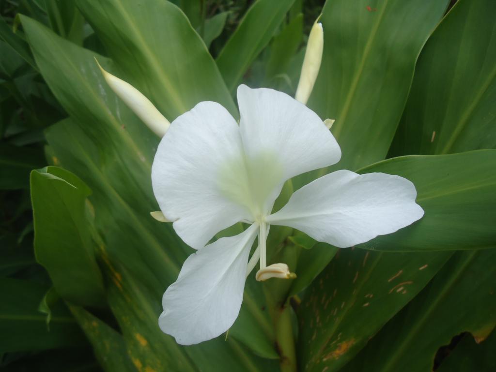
the broad white petal at x=351, y=207 span across (cm) = 3
front-most of the pale yellow bud sheath at x=310, y=63, the broad white petal at x=351, y=207 = broad white petal
width (the white flower) (cm) = 8
closer to camera (the large green leaf at x=114, y=168 vs the white flower) = white flower
